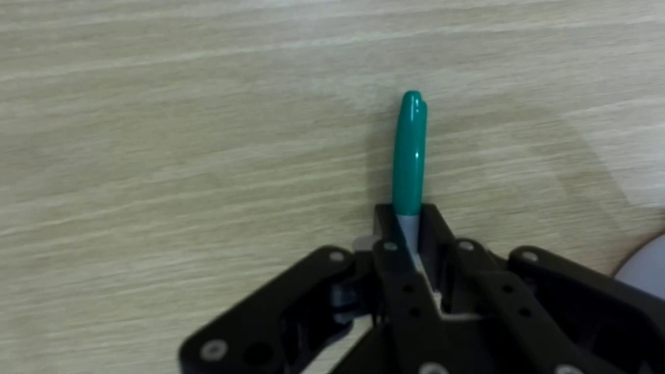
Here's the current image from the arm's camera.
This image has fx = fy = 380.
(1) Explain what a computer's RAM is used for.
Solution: RAM temporarily holds the data and programs a computer is currently using.
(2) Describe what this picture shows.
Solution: A black robotic gripper holds a marker with a teal cap above a light wood-grain surface, with part of a pale rounded object at the right edge.
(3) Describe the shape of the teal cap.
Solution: It is long and narrow with a rounded tip.
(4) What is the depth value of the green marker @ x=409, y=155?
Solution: 157 mm
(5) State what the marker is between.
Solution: The marker is between the black jaws of the gripper.
